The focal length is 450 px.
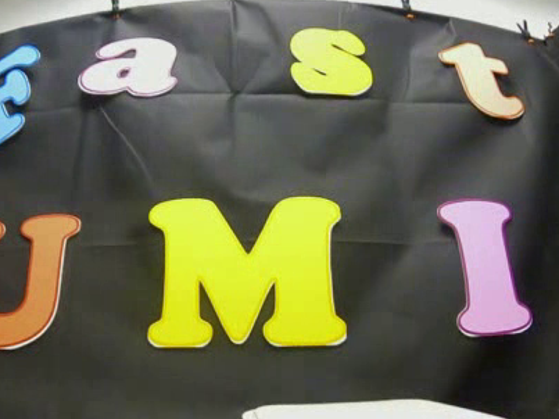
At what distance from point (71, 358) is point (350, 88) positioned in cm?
81.7

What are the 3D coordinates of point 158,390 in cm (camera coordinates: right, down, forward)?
(-18.8, 31.8, 61.9)

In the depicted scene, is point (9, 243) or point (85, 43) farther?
point (85, 43)

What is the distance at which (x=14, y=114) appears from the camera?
82.9 centimetres

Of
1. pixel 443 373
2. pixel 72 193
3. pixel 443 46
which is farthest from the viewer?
pixel 443 46

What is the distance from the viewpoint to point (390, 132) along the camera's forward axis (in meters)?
0.889

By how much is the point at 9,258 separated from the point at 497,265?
0.899 metres

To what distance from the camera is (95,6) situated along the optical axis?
99.1 centimetres

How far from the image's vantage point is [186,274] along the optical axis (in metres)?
0.730

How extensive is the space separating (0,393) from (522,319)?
943mm

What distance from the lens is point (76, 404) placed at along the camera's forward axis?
1.910 feet

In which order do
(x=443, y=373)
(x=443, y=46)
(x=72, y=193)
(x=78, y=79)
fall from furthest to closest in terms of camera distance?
(x=443, y=46), (x=78, y=79), (x=72, y=193), (x=443, y=373)

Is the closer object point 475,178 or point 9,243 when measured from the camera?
point 9,243

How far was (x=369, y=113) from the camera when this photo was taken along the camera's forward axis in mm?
905

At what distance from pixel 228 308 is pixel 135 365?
188 mm

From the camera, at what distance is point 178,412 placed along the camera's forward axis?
601 mm

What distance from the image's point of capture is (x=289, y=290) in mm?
732

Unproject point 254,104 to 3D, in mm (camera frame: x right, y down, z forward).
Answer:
(-43, -246, 887)

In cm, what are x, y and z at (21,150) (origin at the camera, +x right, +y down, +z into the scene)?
(-50.8, -17.0, 79.7)

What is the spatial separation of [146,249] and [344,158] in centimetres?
42.1

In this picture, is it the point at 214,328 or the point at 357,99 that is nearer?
the point at 214,328

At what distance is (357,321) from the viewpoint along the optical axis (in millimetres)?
709

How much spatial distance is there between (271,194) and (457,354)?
458 millimetres
